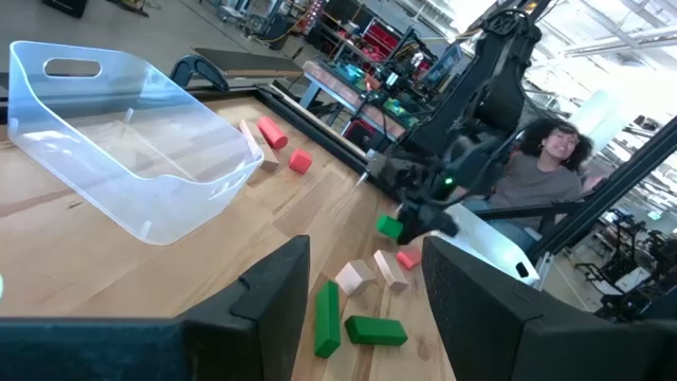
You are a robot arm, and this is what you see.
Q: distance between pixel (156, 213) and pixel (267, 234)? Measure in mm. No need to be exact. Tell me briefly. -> Roughly 148 millimetres.
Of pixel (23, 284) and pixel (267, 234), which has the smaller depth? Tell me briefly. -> Pixel (23, 284), it seems.
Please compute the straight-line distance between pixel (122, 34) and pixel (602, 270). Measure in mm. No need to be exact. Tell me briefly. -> Roughly 6079 millimetres in a straight line.
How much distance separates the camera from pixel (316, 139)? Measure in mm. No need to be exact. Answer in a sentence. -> The depth is 790 millimetres.
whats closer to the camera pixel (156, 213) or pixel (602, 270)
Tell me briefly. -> Going with pixel (156, 213).
